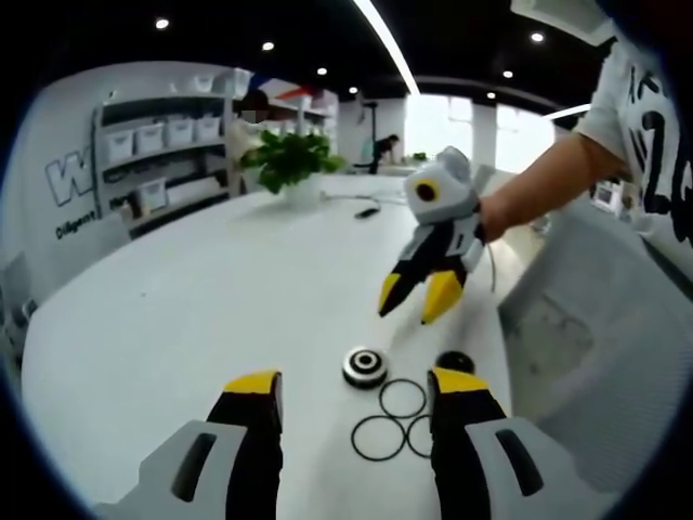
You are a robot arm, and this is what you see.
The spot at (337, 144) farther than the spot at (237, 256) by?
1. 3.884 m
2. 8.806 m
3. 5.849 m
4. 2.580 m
1
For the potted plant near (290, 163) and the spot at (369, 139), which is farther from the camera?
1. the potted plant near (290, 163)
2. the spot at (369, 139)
2
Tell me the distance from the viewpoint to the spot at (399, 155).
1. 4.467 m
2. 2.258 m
1
